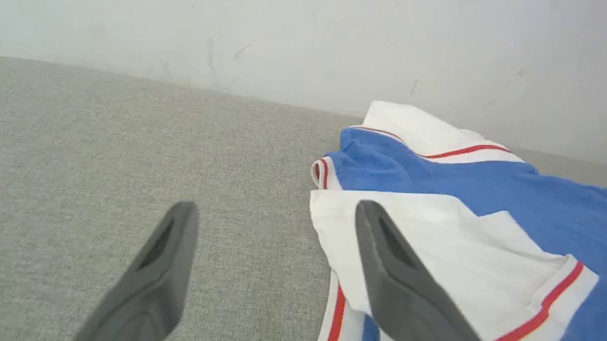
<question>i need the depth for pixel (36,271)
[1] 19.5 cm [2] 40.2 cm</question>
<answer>1</answer>
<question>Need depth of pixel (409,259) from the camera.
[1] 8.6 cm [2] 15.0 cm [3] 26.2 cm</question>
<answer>1</answer>
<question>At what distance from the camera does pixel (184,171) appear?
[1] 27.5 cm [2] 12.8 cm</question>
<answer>1</answer>
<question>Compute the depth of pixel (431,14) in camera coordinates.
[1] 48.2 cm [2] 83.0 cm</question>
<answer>1</answer>
